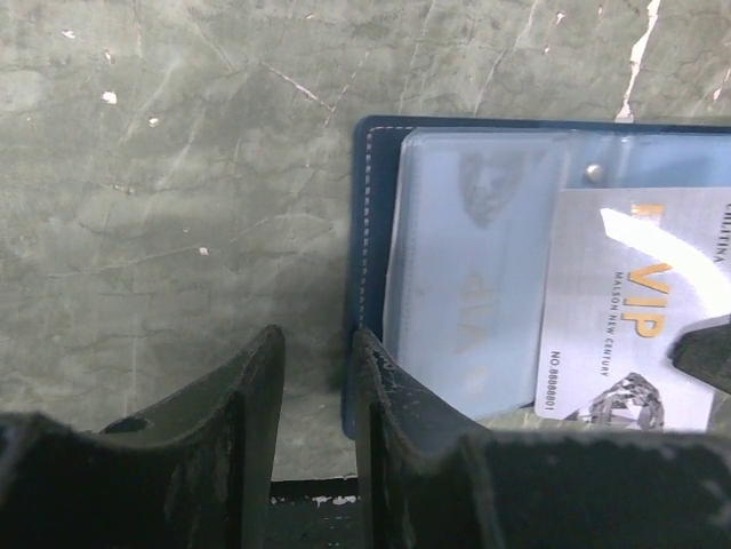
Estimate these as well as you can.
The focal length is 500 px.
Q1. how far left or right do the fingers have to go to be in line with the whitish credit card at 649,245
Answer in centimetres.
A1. right 10.2 centimetres

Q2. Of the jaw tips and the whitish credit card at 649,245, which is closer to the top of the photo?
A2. the whitish credit card at 649,245

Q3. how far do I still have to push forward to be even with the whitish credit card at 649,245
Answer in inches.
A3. about 0.9 inches

